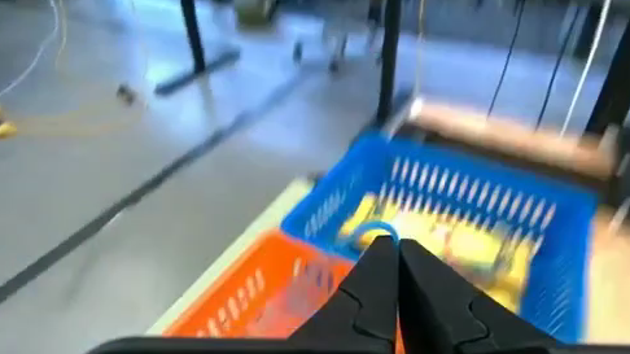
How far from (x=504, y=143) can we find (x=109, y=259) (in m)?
1.275

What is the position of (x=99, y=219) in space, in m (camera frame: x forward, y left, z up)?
(1.569, 0.768, -0.154)

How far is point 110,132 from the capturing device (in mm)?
2051

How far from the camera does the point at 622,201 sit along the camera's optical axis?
1.623ft

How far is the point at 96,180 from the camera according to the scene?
1.756 meters

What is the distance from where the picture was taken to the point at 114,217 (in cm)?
158.3

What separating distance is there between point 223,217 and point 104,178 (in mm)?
577

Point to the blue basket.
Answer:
(454, 209)

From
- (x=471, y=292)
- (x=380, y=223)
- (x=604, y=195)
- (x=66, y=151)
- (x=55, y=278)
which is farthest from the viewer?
(x=66, y=151)

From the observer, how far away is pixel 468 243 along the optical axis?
9.05 inches

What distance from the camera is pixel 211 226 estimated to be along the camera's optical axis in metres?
1.523

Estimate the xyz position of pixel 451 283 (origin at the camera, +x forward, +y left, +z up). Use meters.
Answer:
(0.077, -0.026, -0.020)

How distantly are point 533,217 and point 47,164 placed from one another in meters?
2.043

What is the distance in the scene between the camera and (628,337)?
1.243 feet

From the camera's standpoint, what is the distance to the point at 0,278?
137.0 centimetres

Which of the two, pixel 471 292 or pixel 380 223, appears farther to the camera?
pixel 380 223

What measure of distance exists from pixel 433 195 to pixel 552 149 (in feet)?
1.543

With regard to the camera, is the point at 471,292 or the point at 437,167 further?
the point at 437,167
